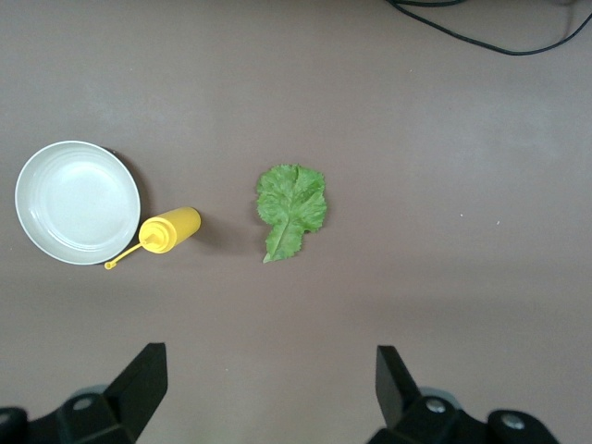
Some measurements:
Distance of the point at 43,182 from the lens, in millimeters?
About 575 millimeters.
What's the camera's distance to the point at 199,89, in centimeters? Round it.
About 56 centimeters.
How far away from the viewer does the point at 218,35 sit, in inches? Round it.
About 22 inches.
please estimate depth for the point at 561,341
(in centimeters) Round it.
About 63 centimeters.
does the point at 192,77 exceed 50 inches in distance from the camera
No.
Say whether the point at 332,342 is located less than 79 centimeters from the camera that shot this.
Yes.
